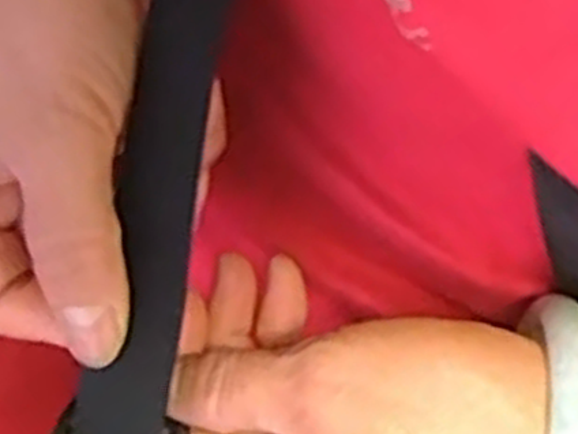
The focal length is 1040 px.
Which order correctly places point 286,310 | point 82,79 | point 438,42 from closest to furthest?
point 438,42
point 82,79
point 286,310

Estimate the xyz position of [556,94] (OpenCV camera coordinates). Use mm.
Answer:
(53, -24, 208)

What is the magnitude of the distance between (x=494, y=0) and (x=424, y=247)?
0.110 meters

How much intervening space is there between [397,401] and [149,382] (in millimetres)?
63

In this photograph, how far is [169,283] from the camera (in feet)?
0.854

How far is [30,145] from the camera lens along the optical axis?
0.242 metres

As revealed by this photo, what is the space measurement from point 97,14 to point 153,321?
77 mm

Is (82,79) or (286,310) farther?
(286,310)

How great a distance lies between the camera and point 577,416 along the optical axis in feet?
0.805

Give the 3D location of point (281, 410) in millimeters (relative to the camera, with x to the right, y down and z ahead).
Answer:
(-2, 48, 259)

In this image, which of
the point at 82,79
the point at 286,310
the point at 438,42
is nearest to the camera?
the point at 438,42

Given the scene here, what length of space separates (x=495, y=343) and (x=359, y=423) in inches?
1.57

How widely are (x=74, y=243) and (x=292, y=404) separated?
0.066m

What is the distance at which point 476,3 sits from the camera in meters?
0.205

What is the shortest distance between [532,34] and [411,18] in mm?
24

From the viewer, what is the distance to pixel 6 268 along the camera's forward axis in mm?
271

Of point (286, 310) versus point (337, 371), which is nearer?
point (337, 371)

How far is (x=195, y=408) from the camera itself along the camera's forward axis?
0.904 feet

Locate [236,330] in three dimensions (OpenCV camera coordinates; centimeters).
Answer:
(-1.6, 3.4, 31.1)

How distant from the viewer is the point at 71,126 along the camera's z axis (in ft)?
0.797

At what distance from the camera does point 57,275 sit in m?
0.251

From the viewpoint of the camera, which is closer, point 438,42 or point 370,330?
point 438,42

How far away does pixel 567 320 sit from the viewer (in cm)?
26.2
